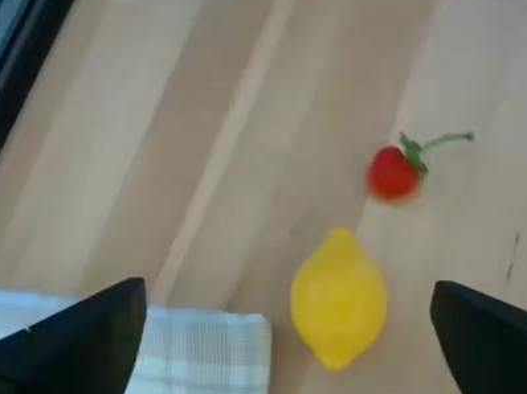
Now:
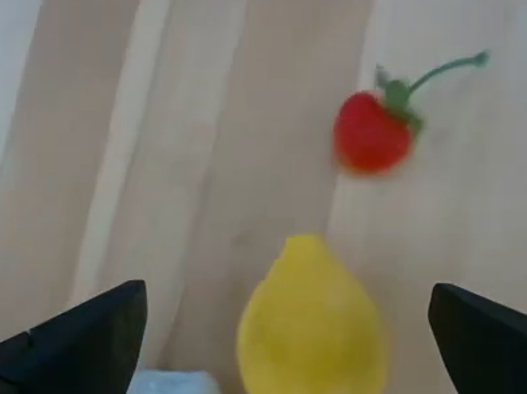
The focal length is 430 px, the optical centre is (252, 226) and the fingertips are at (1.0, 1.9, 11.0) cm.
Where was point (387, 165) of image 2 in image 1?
[401, 196]
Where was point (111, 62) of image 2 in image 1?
[222, 101]
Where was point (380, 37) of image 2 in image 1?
[409, 106]
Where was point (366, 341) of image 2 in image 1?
[374, 301]
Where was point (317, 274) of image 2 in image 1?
[347, 254]
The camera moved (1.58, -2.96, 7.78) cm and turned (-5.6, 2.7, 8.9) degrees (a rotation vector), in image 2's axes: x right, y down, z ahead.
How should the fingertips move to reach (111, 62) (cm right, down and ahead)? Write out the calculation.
Match in image 1: (222, 101)
Lens distortion: small
Without the rotation = (222, 101) rotated by (5.6, -2.7, -8.9) degrees = (177, 61)
Disparity in x = 177 − 111 = 66 px
Pixels from centre = 177 − 252 = -75 px
Depth = (focal length × move right − pixels from centre × move ahead) / disparity = (430 × 1.58 − (-75) × 7.78) / 66 = (679.4 − (-583.5)) / 66 = 1262.9 / 66 = 19.1 cm
Right of the camera = (x − centre x) × depth / focal length = (111 − 252) × 19.1 / 430 = -6.3 cm
Down from the camera = (y − centre y) × depth / focal length = (62 − 226) × 19.1 / 430 = -7.3 cm
Offset = (right, down, depth) − fingertips = (-6.3, -7.3, 19.1) − (1.0, 1.9, 11.0) = (-7.3, -9.2, 8.1) cm
Is that point where the fingertips would close? no
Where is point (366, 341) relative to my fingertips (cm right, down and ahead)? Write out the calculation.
Match in image 1: (374, 301)
Lens distortion: small
Without the rotation = (374, 301) rotated by (5.6, -2.7, -8.9) degrees = (358, 240)
Disparity in y = 240 − 341 = -101 px
Pixels from centre = 240 − 226 = 14 px
Depth = (focal length × move down − pixels from centre × move ahead) / disparity = (430 × (-2.96) − 14 × 7.78) / (-101) = (-1272.8 − 108.92) / (-101) = -1381.72 / (-101) = 13.7 cm
Right of the camera = (x − centre x) × depth / focal length = (366 − 252) × 13.7 / 430 = 3.6 cm
Down from the camera = (y − centre y) × depth / focal length = (341 − 226) × 13.7 / 430 = 3.7 cm
Offset = (right, down, depth) − fingertips = (3.6, 3.7, 13.7) − (1.0, 1.9, 11.0) = (2.6, 1.8, 2.7) cm
Is that point where the fingertips would close? no
